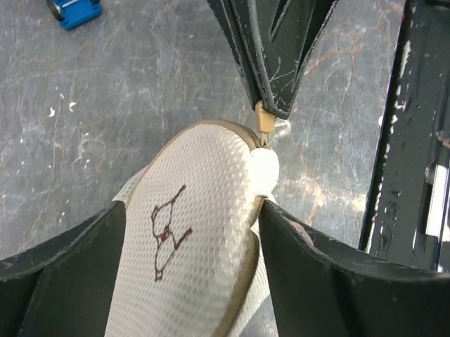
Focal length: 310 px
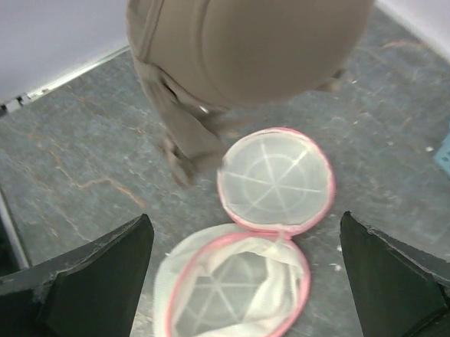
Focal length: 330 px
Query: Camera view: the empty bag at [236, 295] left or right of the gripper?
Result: Left.
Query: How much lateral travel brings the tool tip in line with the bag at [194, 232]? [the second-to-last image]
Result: I'd say 0.2 cm right.
